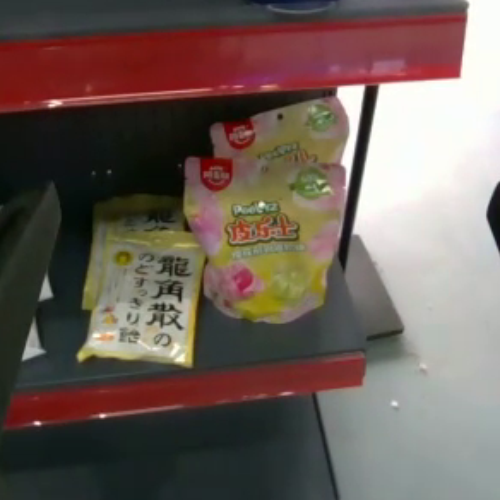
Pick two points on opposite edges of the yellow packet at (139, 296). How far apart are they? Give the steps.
Physical size ≈ 11.8 cm
Endpoints: (102, 292), (196, 303)
Size in pixels = sqrt((196 - 102)^2 + (303 - 292)^2) = 95 px
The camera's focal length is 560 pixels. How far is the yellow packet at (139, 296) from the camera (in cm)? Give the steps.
Distance from the camera = focal length * physical size / size in pixels = 560 * 11.8 / 95 = 69.6 cm
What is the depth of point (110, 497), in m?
0.963
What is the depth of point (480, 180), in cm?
174.6
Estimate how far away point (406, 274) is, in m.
1.489
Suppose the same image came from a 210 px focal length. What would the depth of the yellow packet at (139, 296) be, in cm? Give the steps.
Distance from the camera = focal length * physical size / size in pixels = 210 * 11.8 / 95 = 26.1 cm
